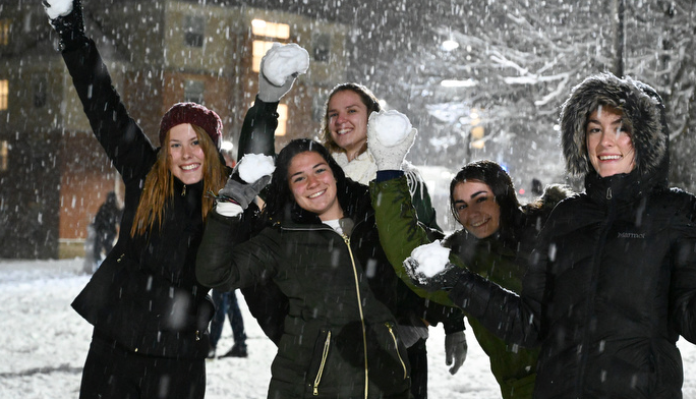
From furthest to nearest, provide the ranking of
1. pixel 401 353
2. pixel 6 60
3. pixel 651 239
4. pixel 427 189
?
pixel 6 60
pixel 427 189
pixel 401 353
pixel 651 239

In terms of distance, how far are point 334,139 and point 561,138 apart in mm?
1739

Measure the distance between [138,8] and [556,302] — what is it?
36.8 meters

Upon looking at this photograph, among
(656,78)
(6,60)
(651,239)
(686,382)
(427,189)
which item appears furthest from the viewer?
(6,60)

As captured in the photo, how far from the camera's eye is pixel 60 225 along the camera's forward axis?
109ft

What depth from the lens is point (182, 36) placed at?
122 feet

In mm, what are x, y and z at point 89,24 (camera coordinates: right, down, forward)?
(-11434, -7707, 36683)

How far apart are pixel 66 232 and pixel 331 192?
3177 cm

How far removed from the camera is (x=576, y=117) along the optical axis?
321 centimetres

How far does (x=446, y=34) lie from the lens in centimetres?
1956

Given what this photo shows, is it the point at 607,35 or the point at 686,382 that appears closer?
the point at 686,382

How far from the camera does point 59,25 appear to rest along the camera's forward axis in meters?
3.87

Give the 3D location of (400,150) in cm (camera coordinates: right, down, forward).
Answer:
(22, -20, 338)

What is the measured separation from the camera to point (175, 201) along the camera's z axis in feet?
12.6

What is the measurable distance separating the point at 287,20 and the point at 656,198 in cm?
3754

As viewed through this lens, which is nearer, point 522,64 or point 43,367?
point 43,367

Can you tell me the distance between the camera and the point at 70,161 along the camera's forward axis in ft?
112

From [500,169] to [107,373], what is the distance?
2.23 metres

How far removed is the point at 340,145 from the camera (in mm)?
4735

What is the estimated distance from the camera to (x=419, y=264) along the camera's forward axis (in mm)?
3010

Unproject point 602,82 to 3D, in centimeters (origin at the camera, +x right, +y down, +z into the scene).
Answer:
(97, -44, 310)

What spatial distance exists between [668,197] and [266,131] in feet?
6.50

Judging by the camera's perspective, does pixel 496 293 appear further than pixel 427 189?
No
